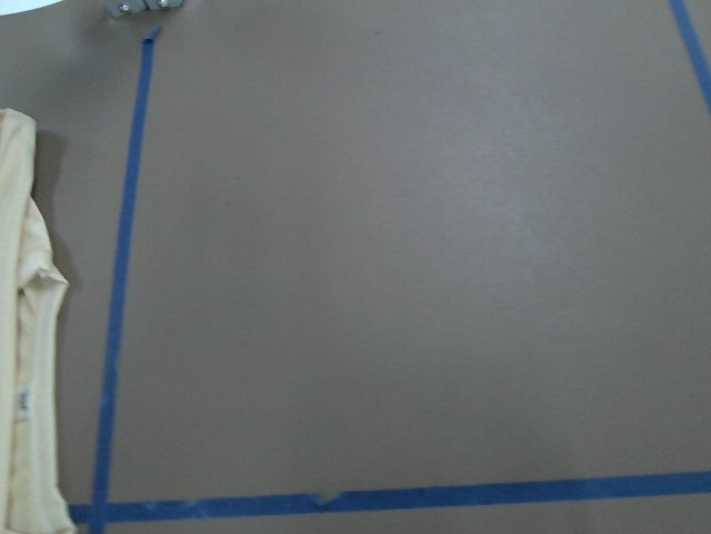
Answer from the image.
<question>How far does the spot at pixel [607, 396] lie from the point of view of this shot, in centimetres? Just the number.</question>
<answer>27.6</answer>
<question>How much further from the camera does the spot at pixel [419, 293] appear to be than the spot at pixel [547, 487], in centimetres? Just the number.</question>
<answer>4.7</answer>
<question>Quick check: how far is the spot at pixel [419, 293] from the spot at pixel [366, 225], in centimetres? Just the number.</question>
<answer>5.7</answer>
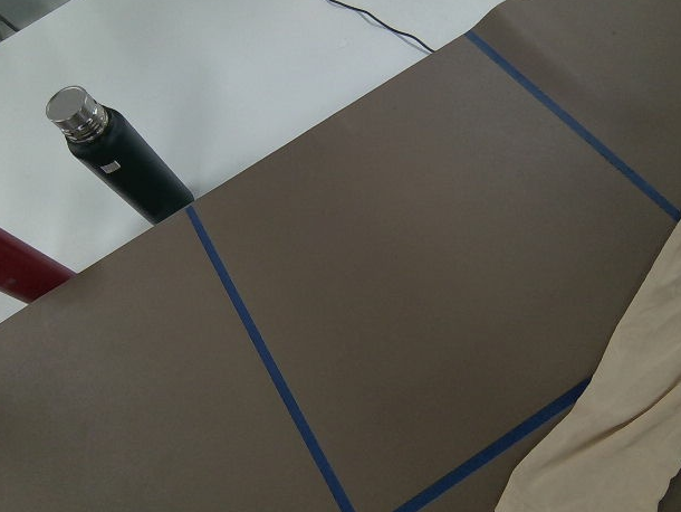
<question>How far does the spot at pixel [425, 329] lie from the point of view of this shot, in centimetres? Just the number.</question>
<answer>49.1</answer>
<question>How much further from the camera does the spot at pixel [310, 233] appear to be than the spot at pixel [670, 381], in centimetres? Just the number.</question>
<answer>13.7</answer>
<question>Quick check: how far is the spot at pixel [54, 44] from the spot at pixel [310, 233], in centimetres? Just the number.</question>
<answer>75.1</answer>
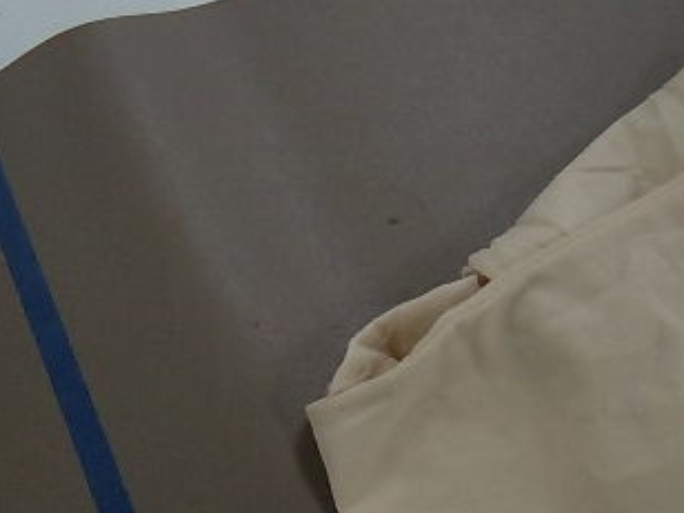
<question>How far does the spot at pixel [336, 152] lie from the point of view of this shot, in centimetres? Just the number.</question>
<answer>36.5</answer>
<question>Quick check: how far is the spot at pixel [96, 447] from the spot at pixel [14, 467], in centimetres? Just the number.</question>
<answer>2.5</answer>
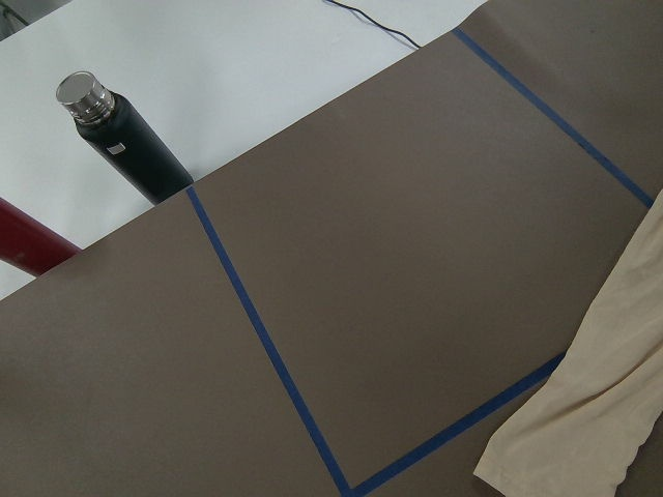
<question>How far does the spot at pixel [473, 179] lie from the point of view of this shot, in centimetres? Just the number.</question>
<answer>53.1</answer>
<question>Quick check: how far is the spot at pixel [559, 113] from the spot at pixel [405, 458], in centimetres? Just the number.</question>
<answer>40.7</answer>
